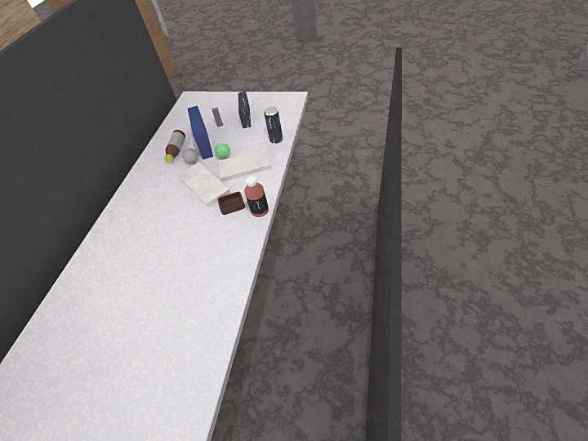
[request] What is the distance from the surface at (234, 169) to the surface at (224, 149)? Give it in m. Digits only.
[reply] 0.098
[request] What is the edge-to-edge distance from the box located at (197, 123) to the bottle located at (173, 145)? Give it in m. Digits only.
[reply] 0.045
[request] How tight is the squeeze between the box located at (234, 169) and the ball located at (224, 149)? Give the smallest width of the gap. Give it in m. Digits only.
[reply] 0.015
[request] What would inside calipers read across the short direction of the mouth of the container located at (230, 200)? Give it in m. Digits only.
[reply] 0.050
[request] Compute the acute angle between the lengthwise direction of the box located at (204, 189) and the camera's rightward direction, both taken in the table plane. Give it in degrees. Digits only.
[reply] 49
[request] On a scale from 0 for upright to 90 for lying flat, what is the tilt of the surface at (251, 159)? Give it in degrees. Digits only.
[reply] 90
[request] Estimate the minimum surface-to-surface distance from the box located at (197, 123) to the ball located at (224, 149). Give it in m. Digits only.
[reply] 0.015
